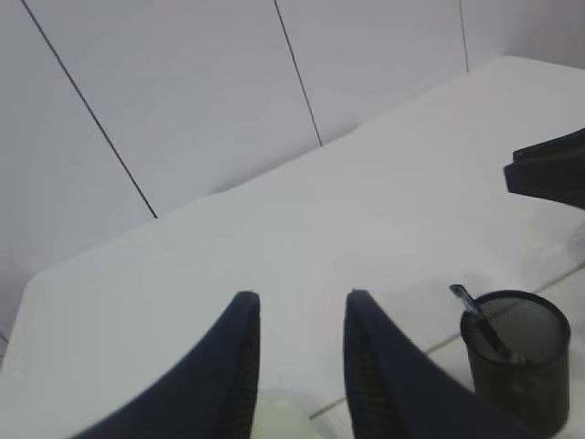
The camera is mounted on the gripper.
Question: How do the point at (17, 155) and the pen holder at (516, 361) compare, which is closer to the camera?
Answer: the pen holder at (516, 361)

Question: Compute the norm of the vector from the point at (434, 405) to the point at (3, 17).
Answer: 88.1cm

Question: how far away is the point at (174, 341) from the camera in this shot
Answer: 64.7cm

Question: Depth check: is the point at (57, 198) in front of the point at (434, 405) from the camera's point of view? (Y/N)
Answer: N

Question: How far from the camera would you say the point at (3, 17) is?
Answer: 72.5cm

